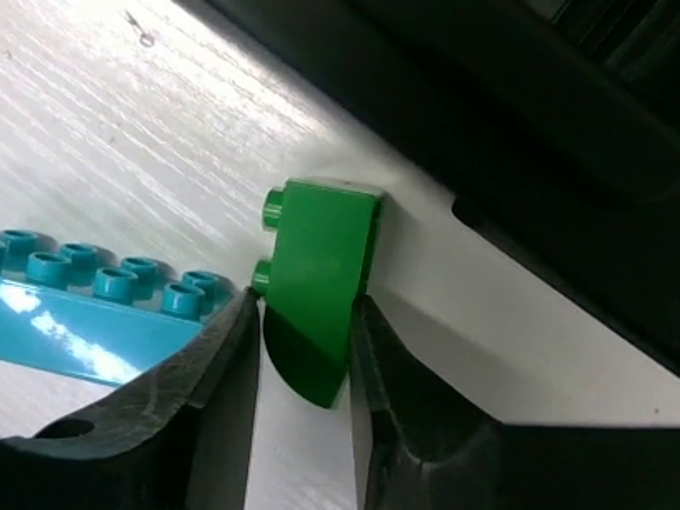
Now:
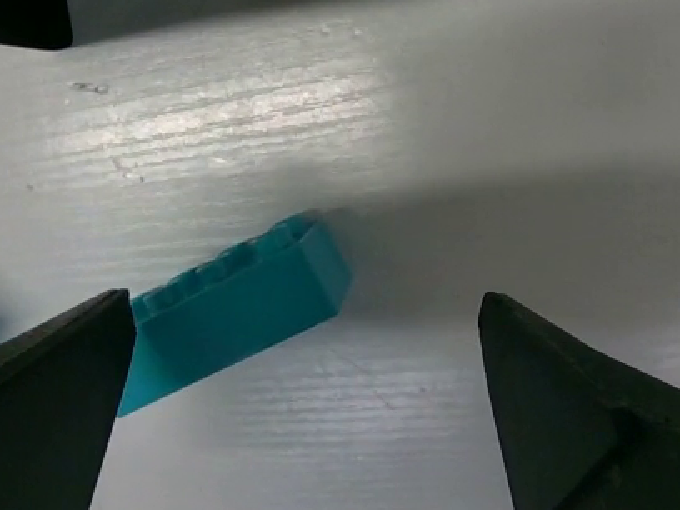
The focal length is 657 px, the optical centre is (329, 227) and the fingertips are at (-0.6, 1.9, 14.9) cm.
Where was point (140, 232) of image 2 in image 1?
[70, 179]
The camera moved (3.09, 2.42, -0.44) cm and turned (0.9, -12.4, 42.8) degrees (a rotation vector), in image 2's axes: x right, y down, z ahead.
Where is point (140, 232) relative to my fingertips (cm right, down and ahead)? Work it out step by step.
In image 1: (70, 179)
Lens distortion: small
With the camera's turn undone = (70, 179) rotated by (-0.9, 12.4, -42.8) degrees = (249, 320)
Disparity in x = 249 - 140 = 109 px
Pixels from centre = 249 - 329 = -80 px
Depth = (focal length * move right - pixels from centre * move ahead) / disparity = (657 * 3.09 - (-80) * (-0.44)) / 109 = (2030.13 - 35.2) / 109 = 1994.93 / 109 = 18.3 cm
Right of the camera = (x - centre x) * depth / focal length = (140 - 329) * 18.3 / 657 = -5.3 cm
Down from the camera = (y - centre y) * depth / focal length = (232 - 227) * 18.3 / 657 = 0.1 cm
From the fingertips = (right, down, depth) - fingertips = (-5.3, 0.1, 18.3) - (-0.6, 1.9, 14.9) = (-4.7, -1.8, 3.4) cm
Between the fingers? no
